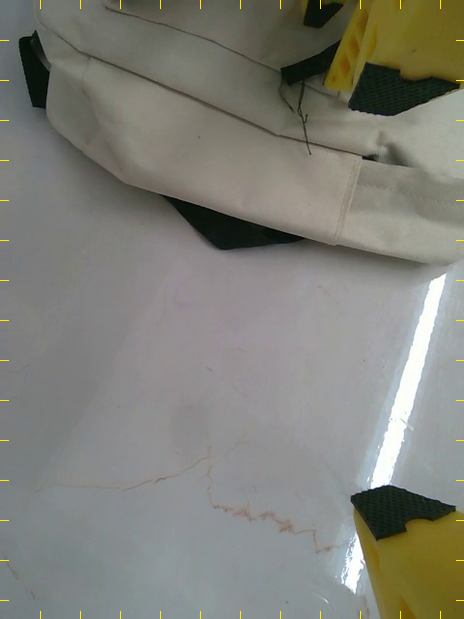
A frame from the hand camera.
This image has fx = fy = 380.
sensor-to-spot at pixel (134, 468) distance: 20.5 centimetres
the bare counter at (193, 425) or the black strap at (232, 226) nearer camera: The bare counter
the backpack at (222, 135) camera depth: 21.9 centimetres
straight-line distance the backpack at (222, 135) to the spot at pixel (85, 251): 11.0 centimetres
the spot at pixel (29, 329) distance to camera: 22.2 centimetres
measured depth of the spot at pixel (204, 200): 22.7 centimetres
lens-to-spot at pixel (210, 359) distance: 22.8 centimetres
